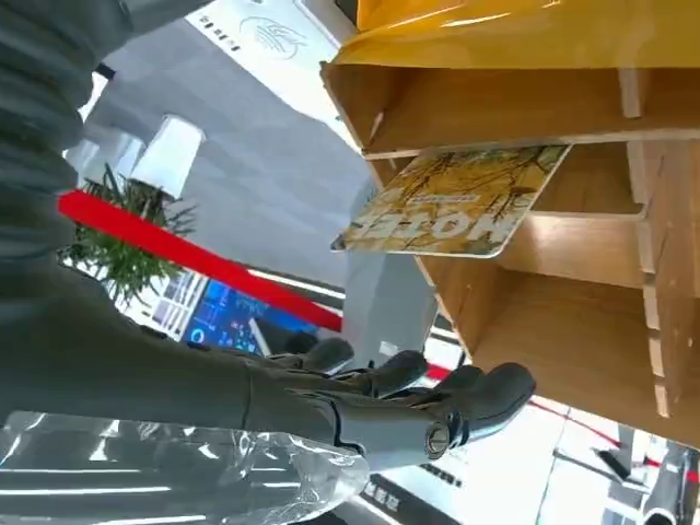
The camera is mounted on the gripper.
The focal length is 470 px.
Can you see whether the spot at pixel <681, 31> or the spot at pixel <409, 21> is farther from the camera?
the spot at pixel <409, 21>
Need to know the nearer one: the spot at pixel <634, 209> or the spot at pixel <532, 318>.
the spot at pixel <634, 209>
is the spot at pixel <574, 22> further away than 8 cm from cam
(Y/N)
Y
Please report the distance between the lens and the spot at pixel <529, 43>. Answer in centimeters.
approximately 11.5 cm
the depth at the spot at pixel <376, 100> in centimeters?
approximately 18.3 cm
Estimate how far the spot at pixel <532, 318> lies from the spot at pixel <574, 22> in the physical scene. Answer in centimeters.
approximately 16.1 cm
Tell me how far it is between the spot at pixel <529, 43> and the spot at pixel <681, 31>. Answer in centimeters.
approximately 3.4 cm
